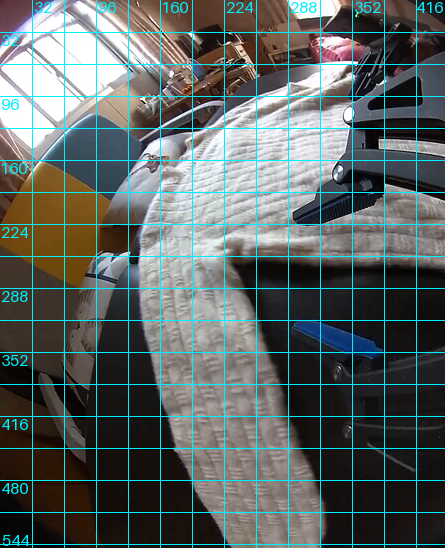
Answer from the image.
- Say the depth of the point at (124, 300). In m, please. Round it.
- about 0.28 m
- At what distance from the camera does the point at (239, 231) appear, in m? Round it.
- about 0.20 m
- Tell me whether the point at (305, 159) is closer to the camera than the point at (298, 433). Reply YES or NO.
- NO
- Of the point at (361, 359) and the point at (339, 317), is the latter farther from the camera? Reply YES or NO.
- YES
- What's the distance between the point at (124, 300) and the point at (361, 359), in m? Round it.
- about 0.31 m
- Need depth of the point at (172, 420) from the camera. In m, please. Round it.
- about 0.16 m
